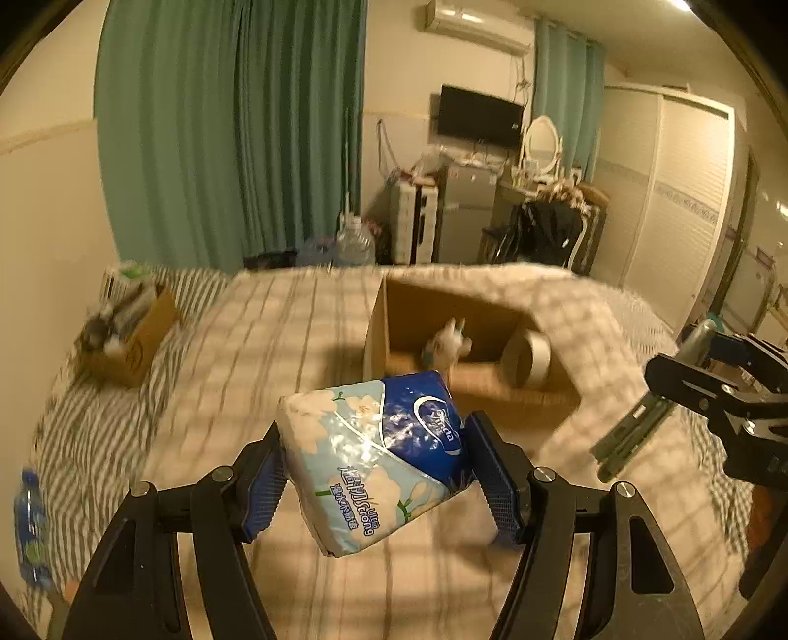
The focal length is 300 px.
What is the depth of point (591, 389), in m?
0.365
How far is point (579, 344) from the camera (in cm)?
42.4
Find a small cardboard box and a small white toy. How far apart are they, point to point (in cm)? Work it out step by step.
Small cardboard box: at (127, 369), depth: about 38.5 cm
Small white toy: at (444, 349), depth: about 38.8 cm
Gap across the image: about 52.6 cm
Depth gap = 38.8 - 38.5 = 0.3 cm
Distance = sqrt(gap across the image^2 + depth gap^2) = sqrt(52.6^2 + 0.3^2) = 52.6 cm
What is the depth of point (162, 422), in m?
0.292
